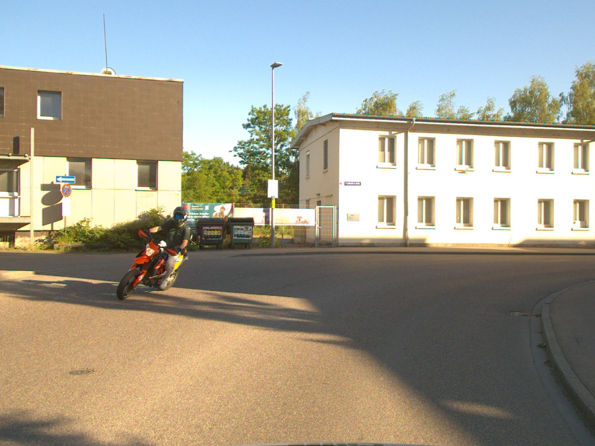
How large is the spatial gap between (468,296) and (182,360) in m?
8.36

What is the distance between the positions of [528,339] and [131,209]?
74.0 ft

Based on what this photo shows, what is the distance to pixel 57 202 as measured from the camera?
27033 millimetres

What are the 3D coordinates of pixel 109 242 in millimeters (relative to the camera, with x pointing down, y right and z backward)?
(827, -8457, -27079)

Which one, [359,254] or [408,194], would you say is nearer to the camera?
[359,254]

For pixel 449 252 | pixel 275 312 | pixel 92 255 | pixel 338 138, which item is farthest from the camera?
pixel 338 138

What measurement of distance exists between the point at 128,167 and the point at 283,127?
38.9m

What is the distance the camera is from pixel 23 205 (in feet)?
87.3

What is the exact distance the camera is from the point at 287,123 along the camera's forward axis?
2694 inches

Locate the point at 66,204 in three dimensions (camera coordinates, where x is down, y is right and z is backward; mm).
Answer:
(-766, -10265, -26747)

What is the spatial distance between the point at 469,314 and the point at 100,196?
68.9 ft

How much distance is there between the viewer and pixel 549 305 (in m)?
11.5

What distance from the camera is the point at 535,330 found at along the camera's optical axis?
922 centimetres

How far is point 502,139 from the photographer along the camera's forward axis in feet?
107

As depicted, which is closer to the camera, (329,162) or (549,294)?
(549,294)

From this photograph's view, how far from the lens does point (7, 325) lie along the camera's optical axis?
8.08 metres

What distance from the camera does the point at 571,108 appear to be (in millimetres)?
72713

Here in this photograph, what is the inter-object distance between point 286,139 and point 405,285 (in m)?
50.2

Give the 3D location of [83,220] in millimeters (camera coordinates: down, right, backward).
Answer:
(-112, -9722, -27381)

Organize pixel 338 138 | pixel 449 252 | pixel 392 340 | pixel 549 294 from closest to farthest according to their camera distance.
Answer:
pixel 392 340, pixel 549 294, pixel 449 252, pixel 338 138

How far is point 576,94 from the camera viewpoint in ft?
229

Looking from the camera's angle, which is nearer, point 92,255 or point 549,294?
point 549,294

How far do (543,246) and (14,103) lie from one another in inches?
1089
